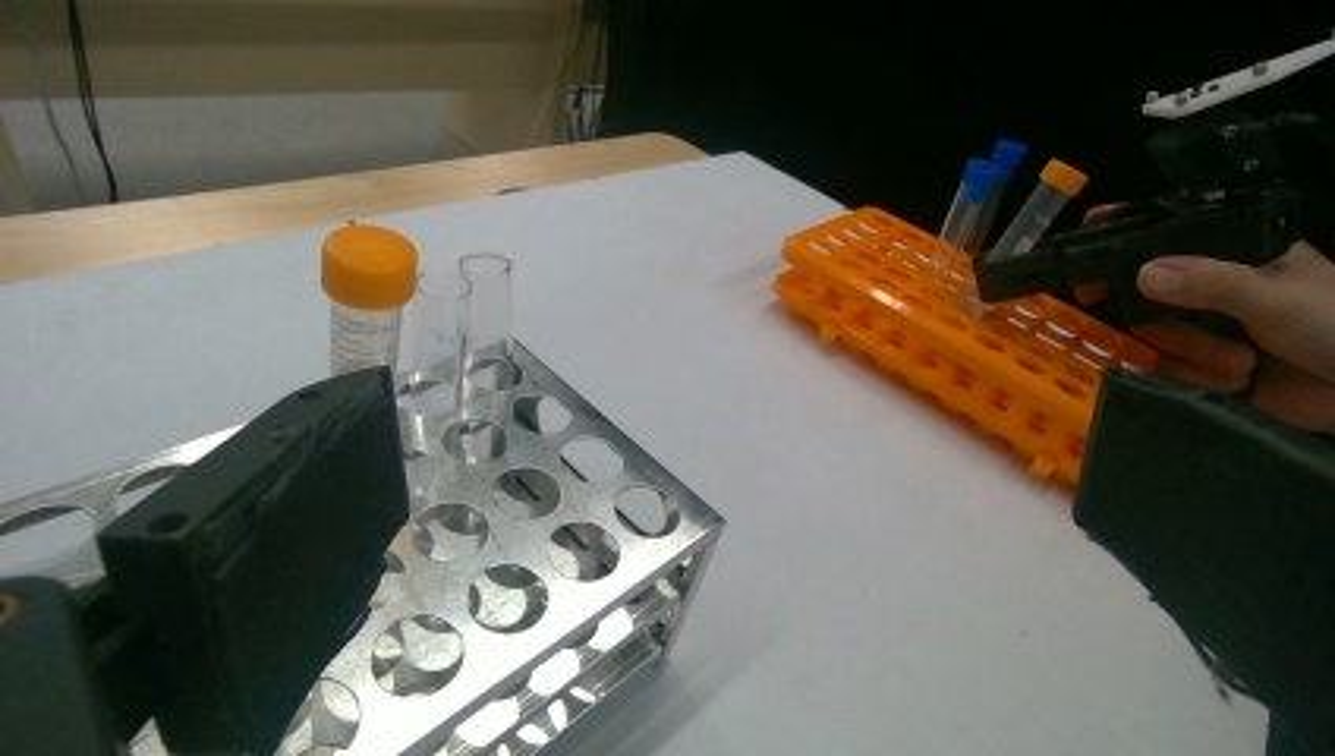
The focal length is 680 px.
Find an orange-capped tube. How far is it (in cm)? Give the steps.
Pixel: (369, 256)
Opposite edges: (332, 299), (410, 299)
Size in the image = 410 - 332 = 78 px
Physical size ~ 1.7 cm
Depth = focal length * physical size / size in the image = 680 * 1.7 / 78 = 14.8 cm
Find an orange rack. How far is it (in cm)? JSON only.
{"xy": [1009, 360], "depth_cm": 35.7}
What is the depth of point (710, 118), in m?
1.507
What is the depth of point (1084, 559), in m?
0.321
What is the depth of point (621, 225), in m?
0.488
